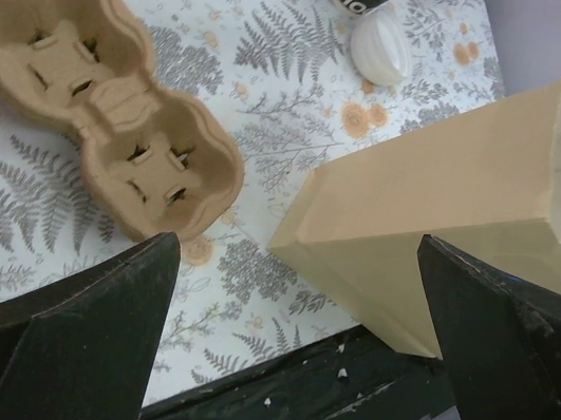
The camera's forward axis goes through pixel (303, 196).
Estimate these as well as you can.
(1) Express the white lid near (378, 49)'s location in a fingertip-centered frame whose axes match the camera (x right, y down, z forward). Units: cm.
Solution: (9.0, -19.0, 33.5)
